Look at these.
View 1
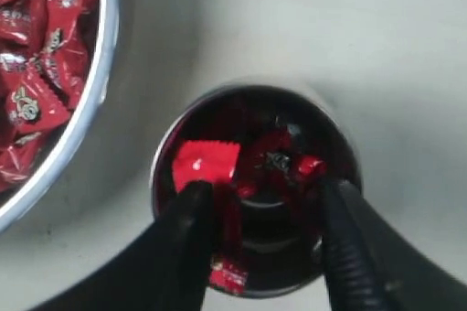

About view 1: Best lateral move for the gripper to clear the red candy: right.
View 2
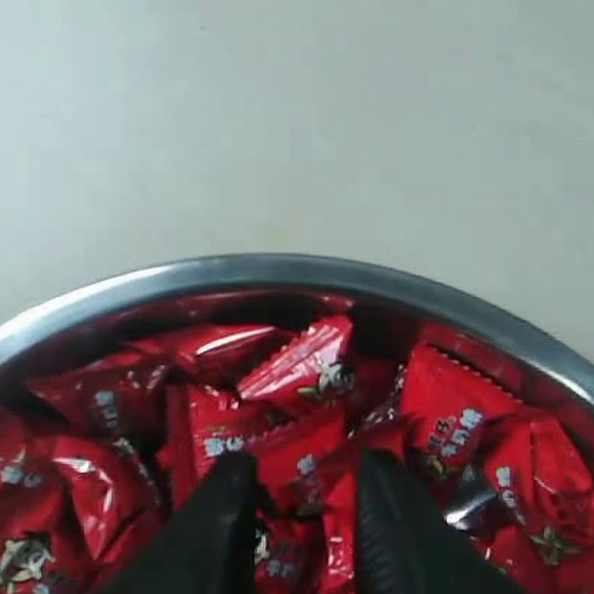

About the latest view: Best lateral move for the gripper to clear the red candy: right.
